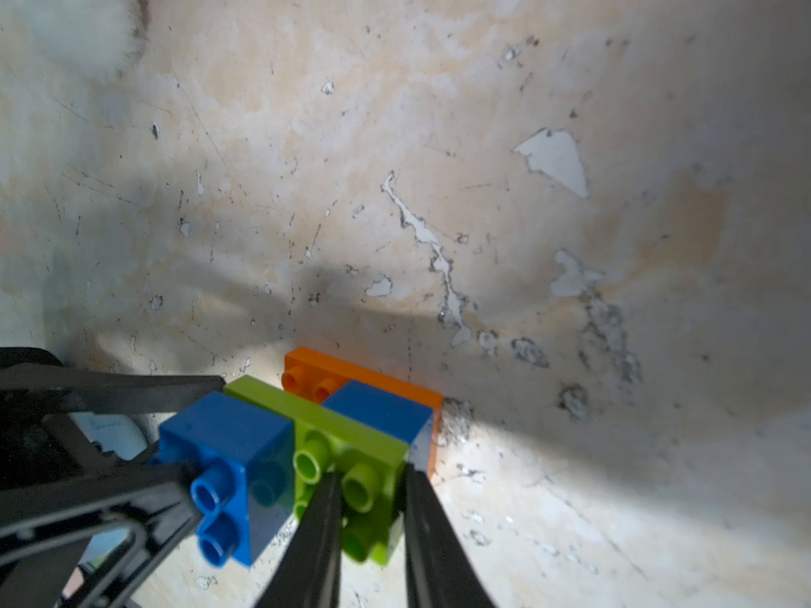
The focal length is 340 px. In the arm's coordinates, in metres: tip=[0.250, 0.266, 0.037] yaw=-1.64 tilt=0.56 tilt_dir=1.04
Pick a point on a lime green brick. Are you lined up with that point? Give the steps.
Lime green brick: pixel (337, 444)
Where the gripper would land: (364, 491)
Offset right in the image ~ -0.004 m
Offset up in the image ~ 0.017 m
Image right, in the arm's axes = (cos(yaw), sin(yaw)) = (cos(-1.64), sin(-1.64)) = (-0.069, -0.998)
Image up, in the arm's axes = (-sin(yaw), cos(yaw)) = (0.998, -0.069)
Move = offset right * image right + offset up * image up = -0.004 * (-0.069, -0.998) + 0.017 * (0.998, -0.069) = (0.017, 0.003) m
Goal = tip + move = (0.250, 0.266) + (0.017, 0.003) = (0.267, 0.269) m
Length of the move = sqrt(0.017**2 + 0.003**2) = 0.017 m
Lined up (within 0.02 m)? 0.017 < 0.02, so yes
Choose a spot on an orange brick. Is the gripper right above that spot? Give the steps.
Orange brick: pixel (317, 374)
Where the gripper would land: (364, 491)
Offset right in the image ~ -0.031 m
Offset up in the image ~ 0.017 m
Image right, in the arm's axes = (cos(yaw), sin(yaw)) = (cos(-1.64), sin(-1.64)) = (-0.069, -0.998)
Image up, in the arm's axes = (-sin(yaw), cos(yaw)) = (0.998, -0.069)
Move = offset right * image right + offset up * image up = -0.031 * (-0.069, -0.998) + 0.017 * (0.998, -0.069) = (0.019, 0.030) m
Goal = tip + move = (0.250, 0.266) + (0.019, 0.030) = (0.269, 0.296) m
Length of the move = sqrt(0.019**2 + 0.030**2) = 0.036 m
Lined up (within 0.02 m)? 0.036 >= 0.02, so no
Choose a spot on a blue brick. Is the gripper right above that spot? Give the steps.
Blue brick: pixel (398, 416)
Where the gripper would land: (364, 491)
Offset right in the image ~ 0.005 m
Offset up in the image ~ 0.017 m
Image right, in the arm's axes = (cos(yaw), sin(yaw)) = (cos(-1.64), sin(-1.64)) = (-0.069, -0.998)
Image up, in the arm's axes = (-sin(yaw), cos(yaw)) = (0.998, -0.069)
Move = offset right * image right + offset up * image up = 0.005 * (-0.069, -0.998) + 0.017 * (0.998, -0.069) = (0.017, -0.006) m
Goal = tip + move = (0.250, 0.266) + (0.017, -0.006) = (0.267, 0.260) m
Length of the move = sqrt(0.017**2 + (-0.006)**2) = 0.018 m
Lined up (within 0.02 m)? 0.018 < 0.02, so yes
